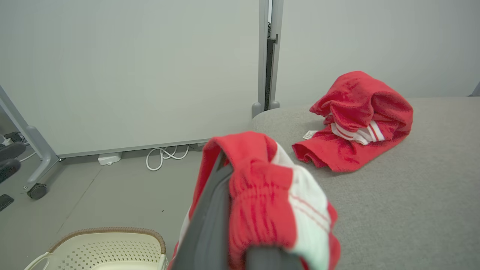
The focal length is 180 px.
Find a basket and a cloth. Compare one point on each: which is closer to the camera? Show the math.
Basket: pixel (112, 248), depth ≈ 46.7 cm
Cloth: pixel (365, 111), depth ≈ 26.3 cm
Compare the depths: 26.3 < 46.7
Answer: cloth
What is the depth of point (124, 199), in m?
0.690
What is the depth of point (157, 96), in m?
0.706
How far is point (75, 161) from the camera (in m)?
0.878
